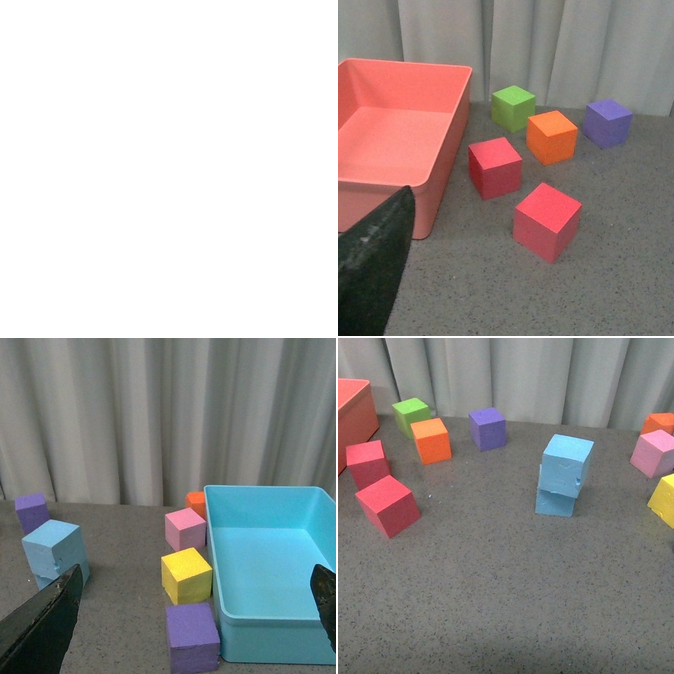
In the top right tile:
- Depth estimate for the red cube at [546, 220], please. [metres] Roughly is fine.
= 0.39
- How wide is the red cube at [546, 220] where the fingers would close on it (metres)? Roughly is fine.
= 0.08
